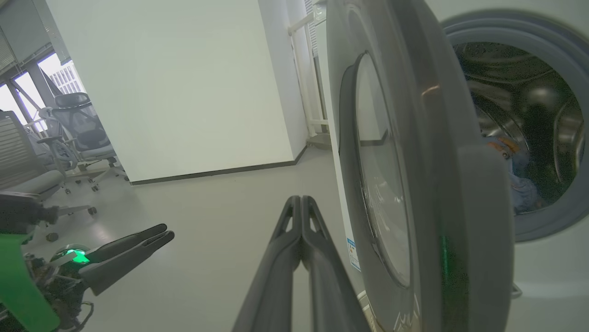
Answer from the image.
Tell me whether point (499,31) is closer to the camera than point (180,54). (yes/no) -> yes
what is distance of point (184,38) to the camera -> 1.67 metres
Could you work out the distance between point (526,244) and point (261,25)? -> 1.79 metres
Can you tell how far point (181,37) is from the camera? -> 1.67 metres
